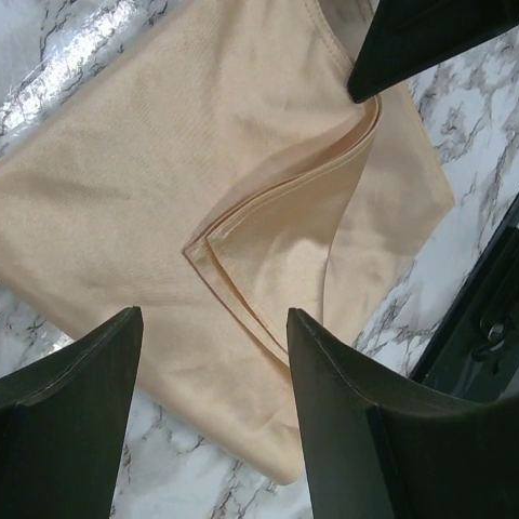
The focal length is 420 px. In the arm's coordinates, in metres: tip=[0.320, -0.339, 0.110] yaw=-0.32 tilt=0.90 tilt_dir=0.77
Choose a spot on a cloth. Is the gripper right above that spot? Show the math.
Cloth: pixel (186, 191)
Where the gripper would land: (140, 286)
Offset right in the image ~ 0.026 m
Offset up in the image ~ 0.049 m
Image right, in the arm's axes = (cos(yaw), sin(yaw)) = (cos(-0.32), sin(-0.32)) = (0.949, -0.315)
Image up, in the arm's axes = (-sin(yaw), cos(yaw)) = (0.315, 0.949)
Move = offset right * image right + offset up * image up = 0.026 * (0.949, -0.315) + 0.049 * (0.315, 0.949) = (0.040, 0.038) m
Target = tip + move = (0.320, -0.339) + (0.040, 0.038) = (0.360, -0.301) m
Distance to move = sqrt(0.040**2 + 0.038**2) = 0.055 m
Lined up (within 0.02 m)? 0.055 >= 0.02, so no
